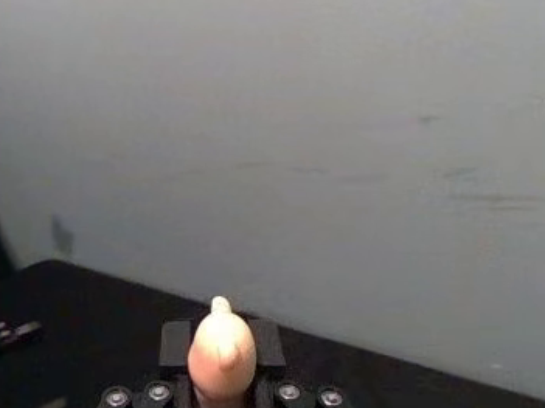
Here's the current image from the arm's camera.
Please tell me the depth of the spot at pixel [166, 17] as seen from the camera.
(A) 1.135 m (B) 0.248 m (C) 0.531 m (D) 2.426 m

C

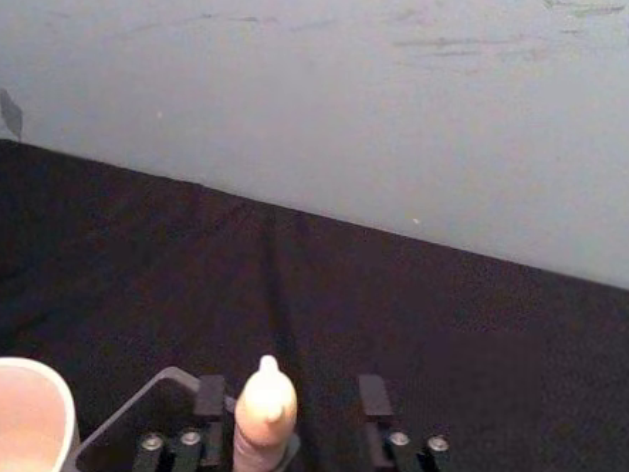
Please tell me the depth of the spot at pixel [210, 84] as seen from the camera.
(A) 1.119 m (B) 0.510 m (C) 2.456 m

B

